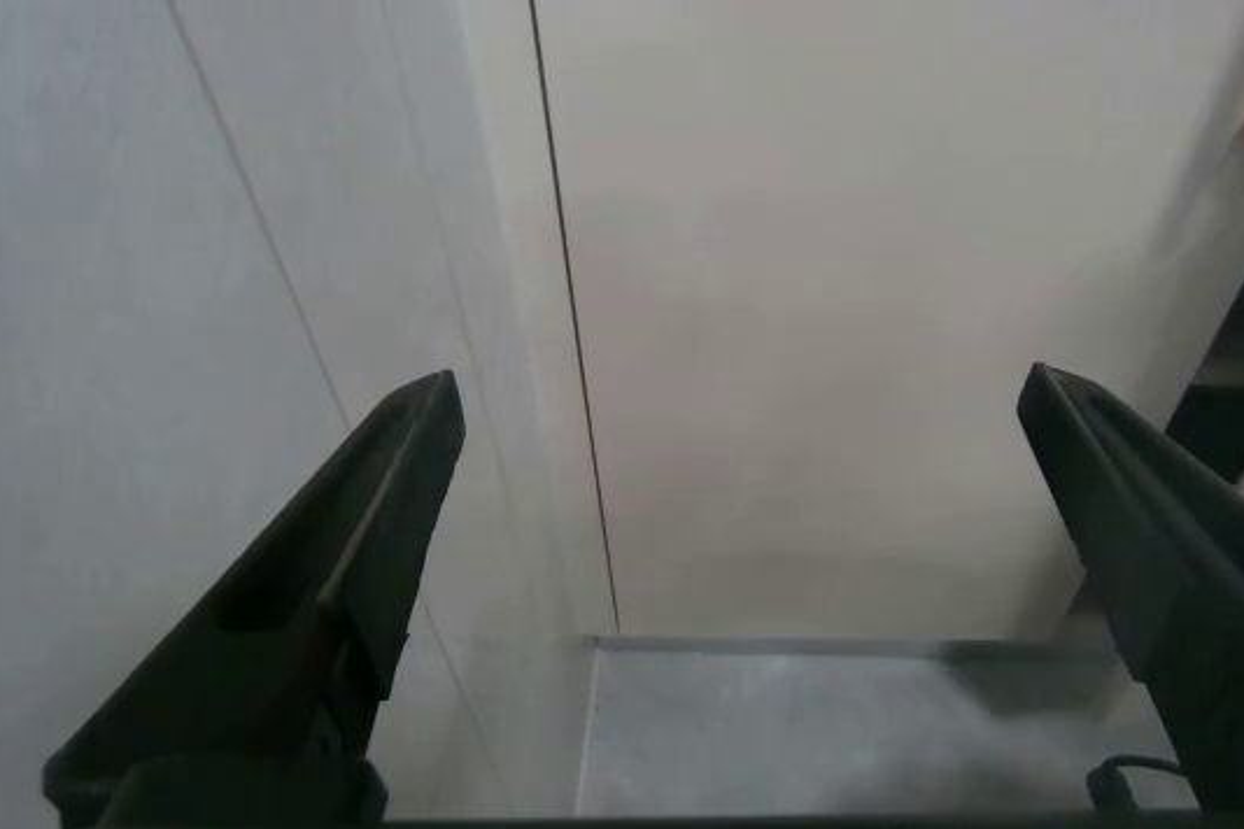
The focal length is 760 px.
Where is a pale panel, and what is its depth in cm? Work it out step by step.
Pixel: (879, 303)
Endpoints: (581, 320), (1221, 320)
Span in pixels = 1221 - 581 = 640 px
Real span ~ 39.0 cm
Depth = focal length * real span / span in pixels = 760 * 39.0 / 640 = 46.3 cm
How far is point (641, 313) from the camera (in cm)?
45.2
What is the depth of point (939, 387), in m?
0.493
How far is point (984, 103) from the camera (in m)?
0.365
